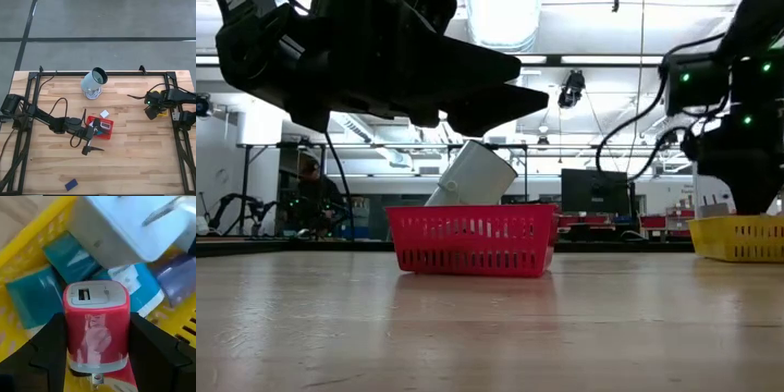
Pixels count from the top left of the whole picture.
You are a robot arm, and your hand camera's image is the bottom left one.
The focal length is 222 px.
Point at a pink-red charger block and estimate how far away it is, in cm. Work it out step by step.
Pixel: (96, 326)
Opposite edges: (95, 280), (99, 372)
Span in the image = sqrt((99 - 95)^2 + (372 - 280)^2) = 92 px
True span: about 4.2 cm
Depth = focal length * true span / span in the image = 222 * 4.2 / 92 = 10.1 cm
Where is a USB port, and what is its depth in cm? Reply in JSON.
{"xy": [85, 294], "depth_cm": 9.9}
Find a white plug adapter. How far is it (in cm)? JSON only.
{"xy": [129, 217], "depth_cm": 7.6}
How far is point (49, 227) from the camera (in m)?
0.101
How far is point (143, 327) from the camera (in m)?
0.086
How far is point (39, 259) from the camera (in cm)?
12.2
